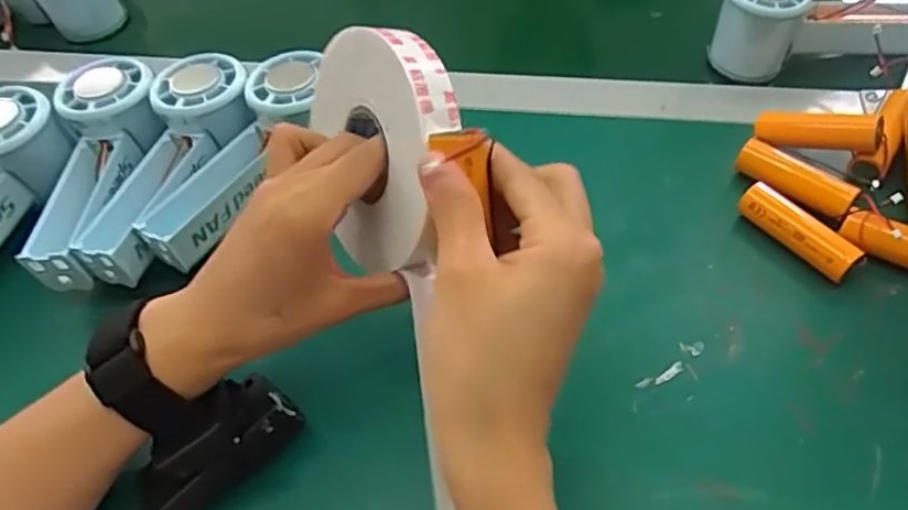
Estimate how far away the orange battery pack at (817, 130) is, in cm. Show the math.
Opposite edges: (753, 129), (880, 135)
Real span ≈ 7.8 cm
Span in pixels = √((880 - 753)² + (135 - 129)²) = 127 px
Focal length ≈ 660 px
Distance = focal length · real span / span in pixels = 660 · 7.8 / 127 = 40.5 cm
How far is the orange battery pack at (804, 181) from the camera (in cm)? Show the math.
Opposite edges: (741, 149), (851, 208)
Real span ≈ 7.6 cm
Span in pixels = √((851 - 741)² + (208 - 149)²) = 125 px
Distance = focal length · real span / span in pixels = 660 · 7.6 / 125 = 40.1 cm
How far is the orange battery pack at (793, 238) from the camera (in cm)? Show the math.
Opposite edges: (742, 194), (850, 269)
Real span ≈ 7.4 cm
Span in pixels = √((850 - 742)² + (269 - 194)²) = 131 px
Distance = focal length · real span / span in pixels = 660 · 7.4 / 131 = 37.3 cm
